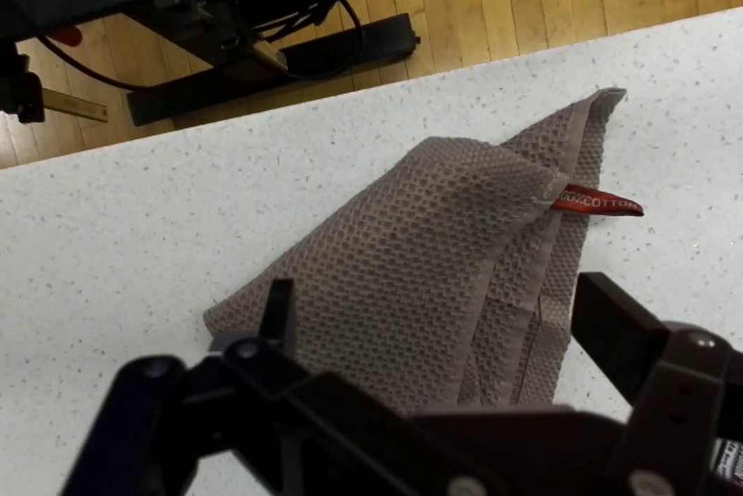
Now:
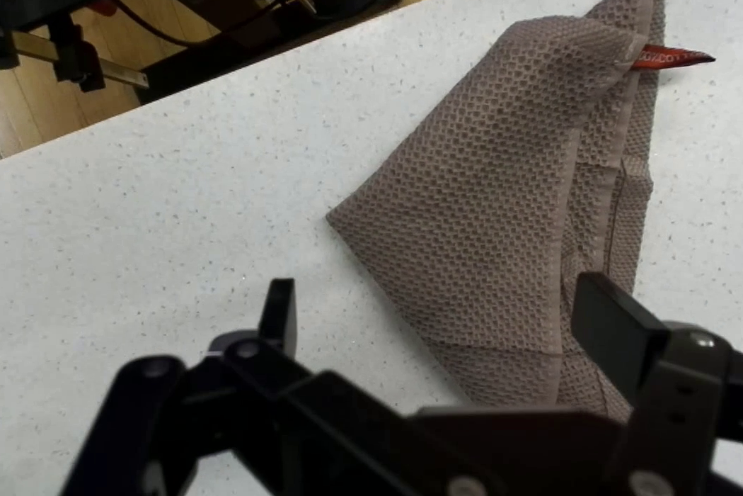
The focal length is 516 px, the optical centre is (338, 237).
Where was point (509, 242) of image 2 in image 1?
[399, 376]
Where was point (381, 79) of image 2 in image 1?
[285, 172]
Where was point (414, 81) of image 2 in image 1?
[321, 180]
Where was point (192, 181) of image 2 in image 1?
[71, 251]
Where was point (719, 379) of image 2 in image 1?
on the gripper
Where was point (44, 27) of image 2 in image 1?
out of view
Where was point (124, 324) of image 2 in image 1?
out of view
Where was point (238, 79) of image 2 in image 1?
[134, 149]
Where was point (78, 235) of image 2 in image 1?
out of view
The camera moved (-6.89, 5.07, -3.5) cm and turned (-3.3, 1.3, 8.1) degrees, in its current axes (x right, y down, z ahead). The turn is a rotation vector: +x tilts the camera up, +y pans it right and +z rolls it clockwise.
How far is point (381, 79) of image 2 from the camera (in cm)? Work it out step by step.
Match in image 1: (285, 172)
Lens distortion: small
Corrected for the turn = (285, 172) rotated by (3.3, -1.3, -8.1) degrees = (262, 151)
Parallax in x = 262 - 381 = -119 px
Pixels from centre = 262 - 338 = -76 px
Depth = (focal length * move right - pixels from centre * move ahead) / parallax = (516 * (-6.89) - (-76) * (-3.5)) / (-119) = (-3555.24 - 266) / (-119) = -3821.24 / (-119) = 32.1 cm
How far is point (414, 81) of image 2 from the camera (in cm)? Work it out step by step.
Match in image 1: (321, 180)
Lens distortion: small
Corrected for the turn = (321, 180) rotated by (3.3, -1.3, -8.1) degrees = (299, 154)
Parallax in x = 299 - 414 = -115 px
Pixels from centre = 299 - 338 = -39 px
Depth = (focal length * move right - pixels from centre * move ahead) / parallax = (516 * (-6.89) - (-39) * (-3.5)) / (-115) = (-3555.24 - 136.5) / (-115) = -3691.74 / (-115) = 32.1 cm
